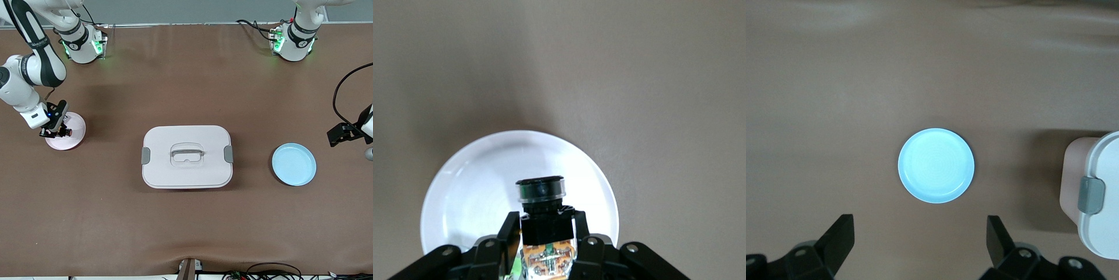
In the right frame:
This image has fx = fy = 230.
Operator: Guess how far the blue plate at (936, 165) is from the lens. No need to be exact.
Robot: 563 millimetres.
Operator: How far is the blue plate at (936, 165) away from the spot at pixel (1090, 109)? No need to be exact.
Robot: 389 millimetres.
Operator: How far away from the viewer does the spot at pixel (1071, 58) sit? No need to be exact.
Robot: 517 millimetres.
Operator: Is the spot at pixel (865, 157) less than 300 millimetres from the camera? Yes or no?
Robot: No.
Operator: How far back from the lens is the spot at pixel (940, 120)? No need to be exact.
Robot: 555 millimetres.
